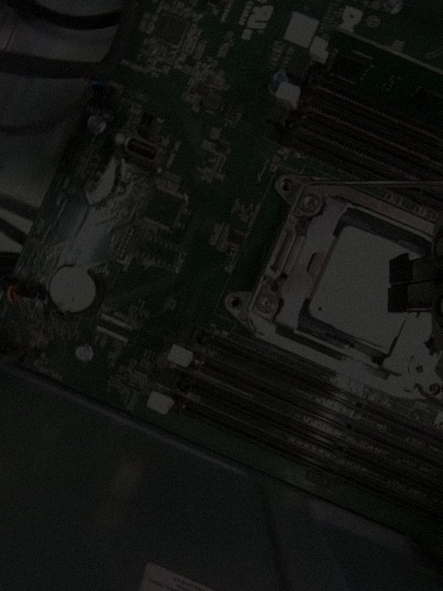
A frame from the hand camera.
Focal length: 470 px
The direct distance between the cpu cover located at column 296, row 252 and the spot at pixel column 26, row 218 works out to 5 in.
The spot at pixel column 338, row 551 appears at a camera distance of 6 in.
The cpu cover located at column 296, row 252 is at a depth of 8 in.
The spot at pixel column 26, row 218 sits 9 in from the camera.
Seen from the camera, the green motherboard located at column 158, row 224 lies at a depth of 8 in.
